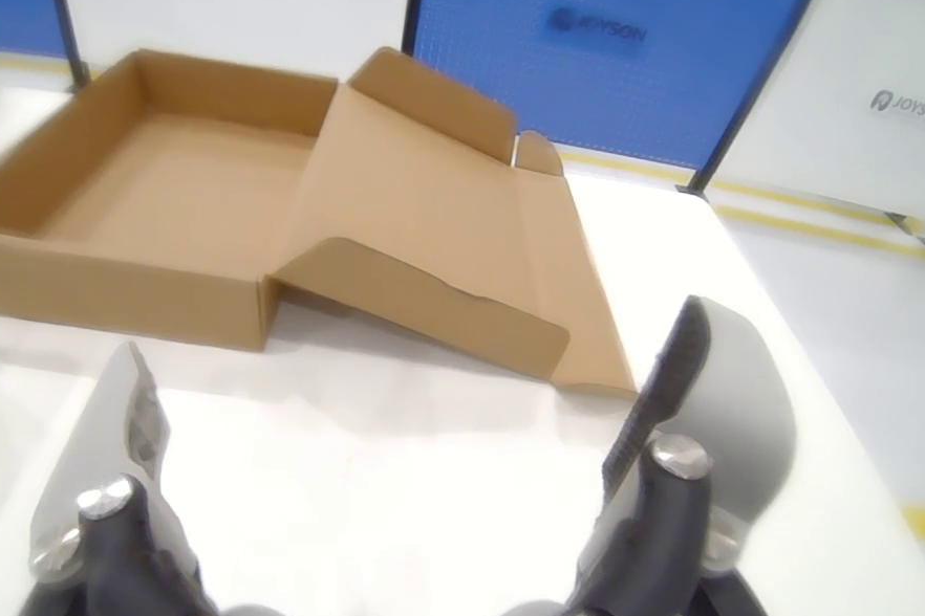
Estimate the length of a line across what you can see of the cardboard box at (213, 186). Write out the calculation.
True size ≈ 49.1 cm
Opposite edges: (3, 161), (581, 231)
Size in pixels = √((581 − 3)² + (231 − 161)²) = 582 px
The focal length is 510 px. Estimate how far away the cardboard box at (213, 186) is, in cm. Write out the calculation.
Depth = focal length × true size / size in pixels = 510 × 49.1 / 582 = 43.0 cm
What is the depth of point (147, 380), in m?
0.108
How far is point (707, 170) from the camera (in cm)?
242.4
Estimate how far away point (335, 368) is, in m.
0.342
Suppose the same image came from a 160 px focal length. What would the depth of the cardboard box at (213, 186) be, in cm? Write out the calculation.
Depth = focal length × true size / size in pixels = 160 × 49.1 / 582 = 13.5 cm
